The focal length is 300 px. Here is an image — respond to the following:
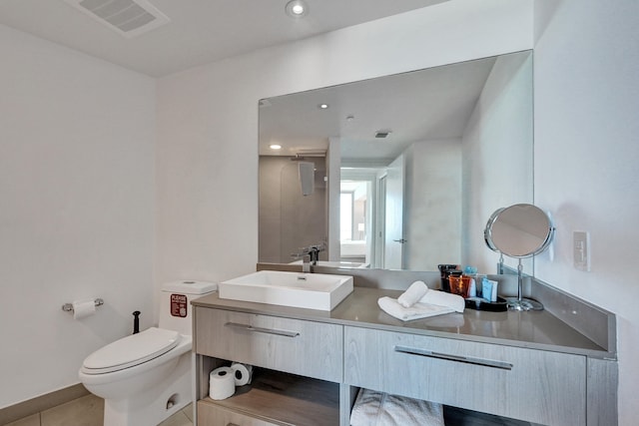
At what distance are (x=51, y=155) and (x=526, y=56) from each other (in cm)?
280

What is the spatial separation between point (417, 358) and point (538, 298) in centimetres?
69

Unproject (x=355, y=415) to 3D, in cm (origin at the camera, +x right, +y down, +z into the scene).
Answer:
(14, 80, 117)

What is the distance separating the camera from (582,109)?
1007mm

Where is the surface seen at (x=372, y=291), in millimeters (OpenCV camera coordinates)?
(293, 432, 1622)

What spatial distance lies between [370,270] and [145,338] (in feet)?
4.72

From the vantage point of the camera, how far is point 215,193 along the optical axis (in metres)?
2.16

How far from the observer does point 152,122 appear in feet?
7.98

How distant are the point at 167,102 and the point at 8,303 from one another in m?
1.69

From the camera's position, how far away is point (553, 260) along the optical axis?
120 cm

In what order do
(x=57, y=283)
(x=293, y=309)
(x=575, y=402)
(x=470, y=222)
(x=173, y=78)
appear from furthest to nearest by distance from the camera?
(x=173, y=78), (x=57, y=283), (x=470, y=222), (x=293, y=309), (x=575, y=402)

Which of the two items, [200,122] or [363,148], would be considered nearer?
[363,148]

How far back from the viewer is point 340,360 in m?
1.16

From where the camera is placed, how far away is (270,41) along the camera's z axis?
1.91 metres

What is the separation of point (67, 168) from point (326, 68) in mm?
1855

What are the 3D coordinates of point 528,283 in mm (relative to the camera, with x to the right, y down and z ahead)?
(990, 336, 1401)

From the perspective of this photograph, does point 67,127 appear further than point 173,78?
No

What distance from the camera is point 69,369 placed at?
6.55 feet

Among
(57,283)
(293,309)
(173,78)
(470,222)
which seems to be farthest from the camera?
(173,78)

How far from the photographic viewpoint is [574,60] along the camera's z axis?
1053 millimetres

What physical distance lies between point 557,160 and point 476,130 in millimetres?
447

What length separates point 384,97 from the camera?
67.2 inches

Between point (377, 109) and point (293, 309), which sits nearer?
point (293, 309)
